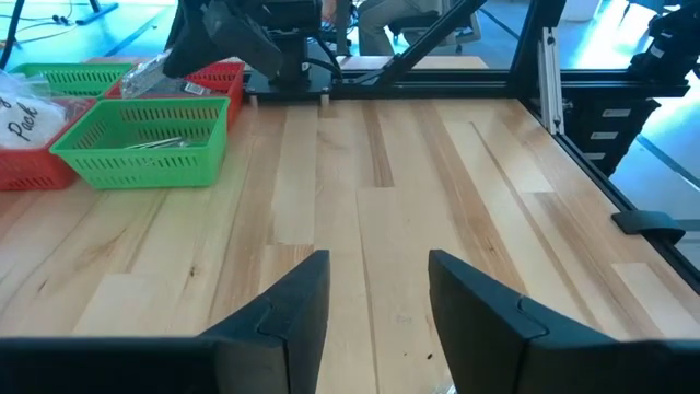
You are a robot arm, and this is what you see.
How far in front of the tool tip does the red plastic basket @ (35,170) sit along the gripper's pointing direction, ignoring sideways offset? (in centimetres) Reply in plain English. Around 24.4 cm to go.
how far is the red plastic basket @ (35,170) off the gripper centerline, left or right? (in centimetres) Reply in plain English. 33.0 cm to the left to line up with the red plastic basket @ (35,170).
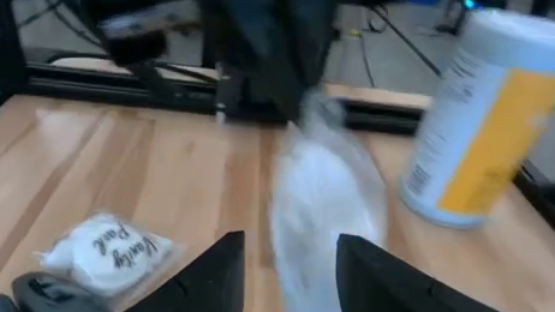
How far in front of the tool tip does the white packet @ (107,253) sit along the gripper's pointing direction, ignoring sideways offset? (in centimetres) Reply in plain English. Around 18.3 cm to go.
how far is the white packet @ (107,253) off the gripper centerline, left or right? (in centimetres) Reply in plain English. 13.1 cm to the left to line up with the white packet @ (107,253).
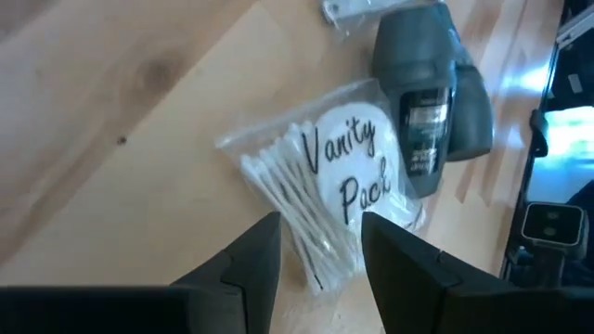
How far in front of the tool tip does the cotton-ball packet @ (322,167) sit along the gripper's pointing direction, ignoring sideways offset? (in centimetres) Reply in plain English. Around 2.7 cm to go.
